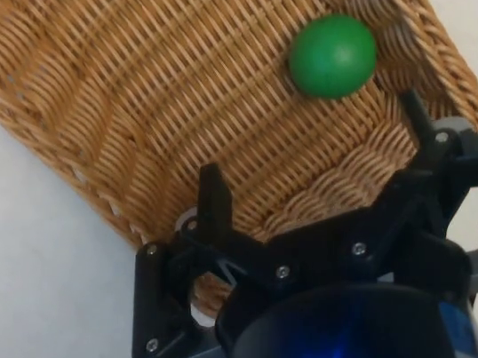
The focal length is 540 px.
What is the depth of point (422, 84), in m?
0.296
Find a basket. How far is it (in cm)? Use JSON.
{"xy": [131, 89], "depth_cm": 30.5}
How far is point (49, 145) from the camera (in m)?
0.260
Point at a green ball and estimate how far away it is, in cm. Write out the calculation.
Pixel: (333, 51)
Endpoints: (290, 56), (375, 56)
Size in the image = 375 - 290 = 85 px
True size ≈ 4.5 cm
Distance = focal length × true size / size in the image = 540 × 4.5 / 85 = 28.6 cm
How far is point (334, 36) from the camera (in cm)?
28.1
